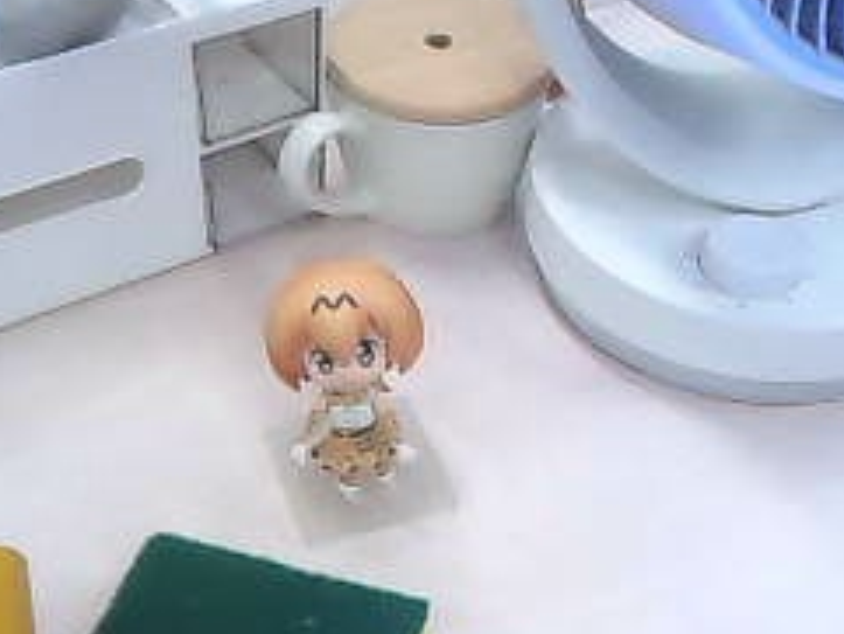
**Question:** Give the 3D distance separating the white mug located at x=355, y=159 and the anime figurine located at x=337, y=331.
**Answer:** Measured point to point, the white mug located at x=355, y=159 and the anime figurine located at x=337, y=331 are 170 mm apart.

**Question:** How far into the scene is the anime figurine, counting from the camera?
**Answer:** From the viewpoint of this photo, the anime figurine is 553 mm away.

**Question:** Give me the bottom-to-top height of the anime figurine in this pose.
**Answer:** As it sits, the anime figurine is 97 mm tall.

